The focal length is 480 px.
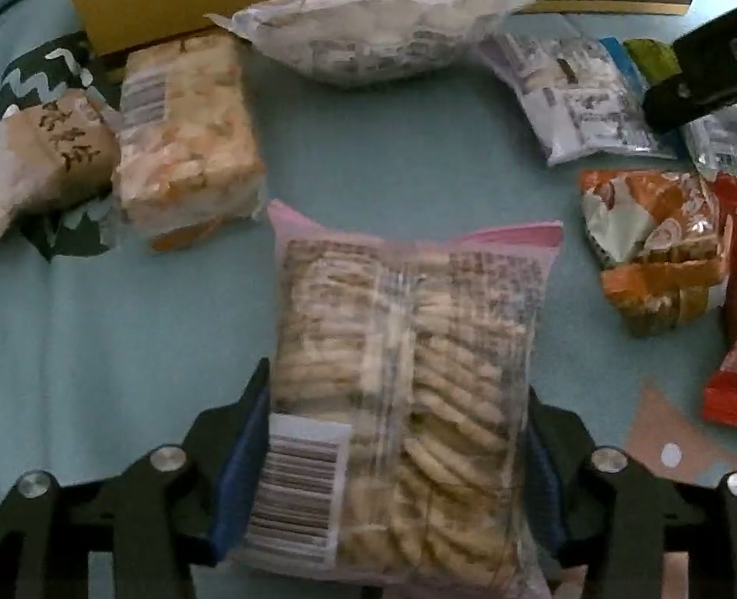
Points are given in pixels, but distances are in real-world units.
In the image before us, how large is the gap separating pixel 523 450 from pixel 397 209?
3.38 inches

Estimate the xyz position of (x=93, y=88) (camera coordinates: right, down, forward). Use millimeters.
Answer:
(-126, -91, 175)

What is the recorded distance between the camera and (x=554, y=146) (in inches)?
5.76

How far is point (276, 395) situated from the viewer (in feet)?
0.328

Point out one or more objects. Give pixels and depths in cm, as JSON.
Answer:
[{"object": "orange packet", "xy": [652, 243], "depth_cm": 11.8}, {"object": "brown wrapped cake", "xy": [22, 165], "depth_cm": 12.6}, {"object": "white puffy bag", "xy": [387, 25], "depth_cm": 12.8}, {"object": "rice-cracker block", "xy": [189, 141], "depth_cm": 13.0}, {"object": "purple-white packet", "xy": [574, 103], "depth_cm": 15.1}]

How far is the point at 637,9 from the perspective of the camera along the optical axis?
19.2 centimetres

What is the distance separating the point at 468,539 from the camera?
85 mm

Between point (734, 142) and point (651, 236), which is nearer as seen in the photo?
point (651, 236)

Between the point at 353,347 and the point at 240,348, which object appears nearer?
the point at 353,347

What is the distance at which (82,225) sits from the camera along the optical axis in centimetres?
14.8

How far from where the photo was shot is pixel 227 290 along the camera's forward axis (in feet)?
0.455

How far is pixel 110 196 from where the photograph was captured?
0.154 m

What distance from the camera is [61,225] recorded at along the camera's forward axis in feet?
0.485

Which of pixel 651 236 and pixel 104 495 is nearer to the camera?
pixel 104 495

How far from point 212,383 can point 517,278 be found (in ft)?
0.279

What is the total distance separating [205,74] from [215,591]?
157mm

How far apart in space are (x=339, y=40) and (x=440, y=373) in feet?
0.337

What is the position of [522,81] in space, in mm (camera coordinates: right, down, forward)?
(57, -80, 157)
